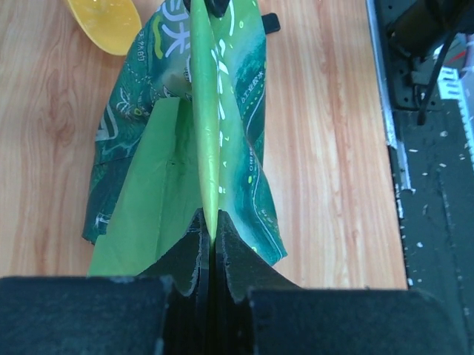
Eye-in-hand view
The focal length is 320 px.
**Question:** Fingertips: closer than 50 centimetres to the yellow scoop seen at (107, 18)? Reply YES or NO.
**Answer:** YES

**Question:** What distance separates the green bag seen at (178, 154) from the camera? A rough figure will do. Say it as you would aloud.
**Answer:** seventeen centimetres

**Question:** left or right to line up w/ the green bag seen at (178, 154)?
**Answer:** left

